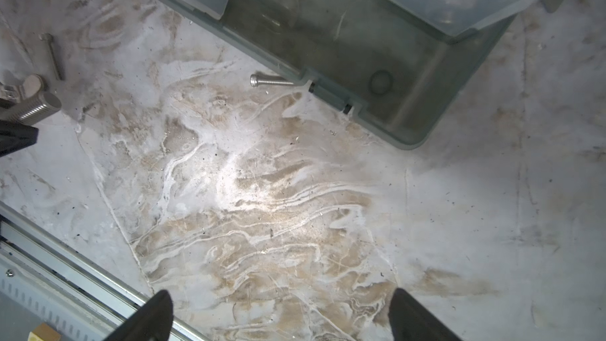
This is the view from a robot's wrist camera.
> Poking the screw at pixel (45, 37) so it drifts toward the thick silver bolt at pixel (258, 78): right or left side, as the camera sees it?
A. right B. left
B.
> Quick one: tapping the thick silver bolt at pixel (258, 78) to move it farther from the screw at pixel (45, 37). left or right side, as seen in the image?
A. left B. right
A.
